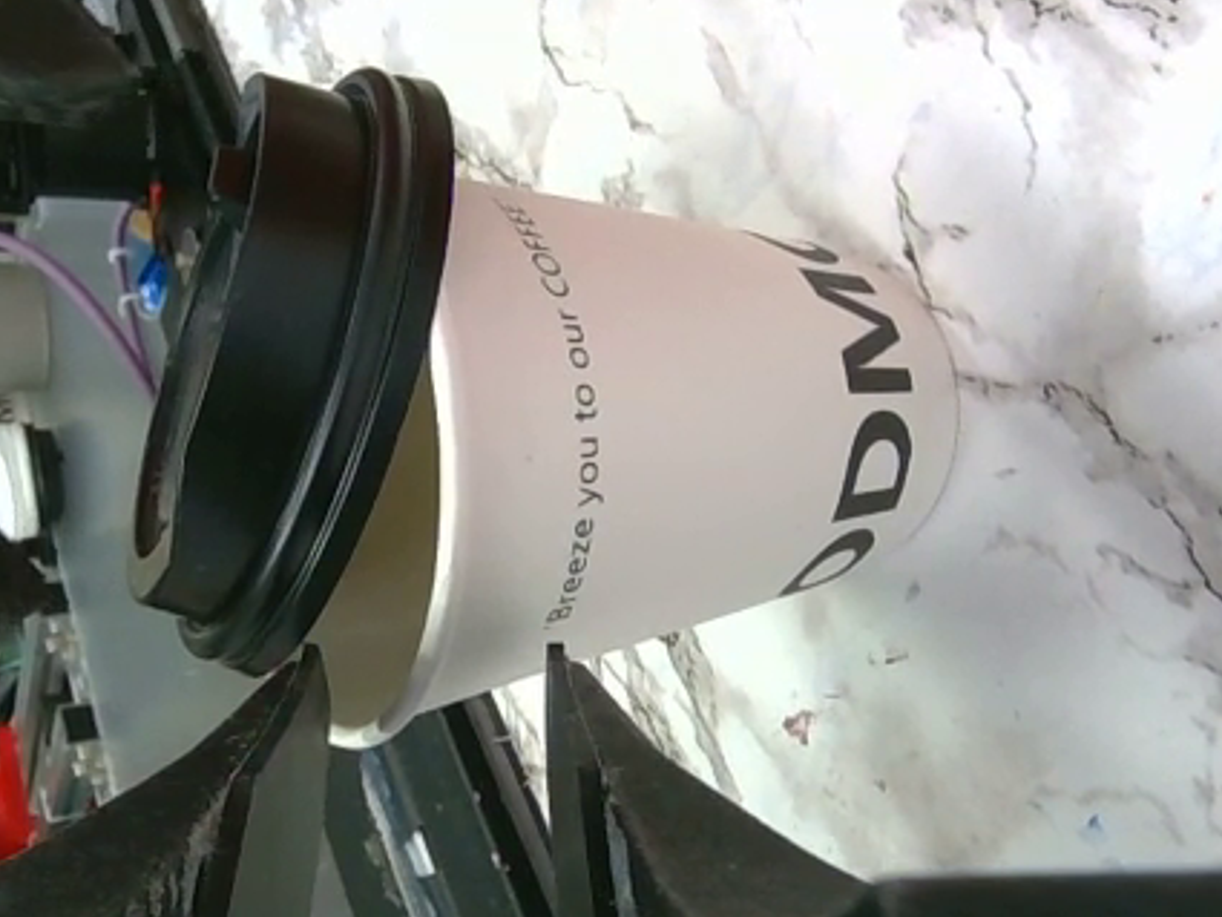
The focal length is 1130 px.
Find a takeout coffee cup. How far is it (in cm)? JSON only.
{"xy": [475, 424], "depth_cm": 13.2}
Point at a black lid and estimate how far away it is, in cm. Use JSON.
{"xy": [314, 280], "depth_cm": 13.1}
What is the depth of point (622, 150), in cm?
26.9
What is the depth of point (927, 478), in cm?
19.5
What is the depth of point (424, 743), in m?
0.394
